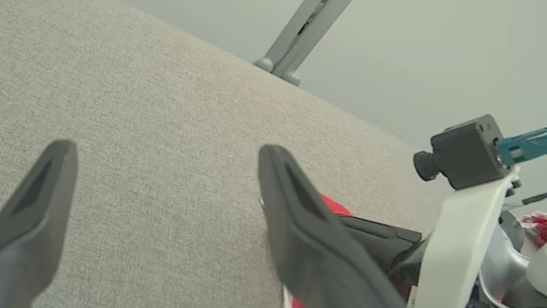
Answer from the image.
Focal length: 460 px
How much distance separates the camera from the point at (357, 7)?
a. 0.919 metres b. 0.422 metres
a
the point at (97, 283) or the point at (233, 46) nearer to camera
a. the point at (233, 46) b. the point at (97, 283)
b
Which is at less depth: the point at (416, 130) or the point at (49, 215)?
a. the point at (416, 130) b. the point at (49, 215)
b
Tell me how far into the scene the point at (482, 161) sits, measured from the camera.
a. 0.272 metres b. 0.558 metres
a
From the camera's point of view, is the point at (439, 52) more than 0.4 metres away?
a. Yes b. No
a
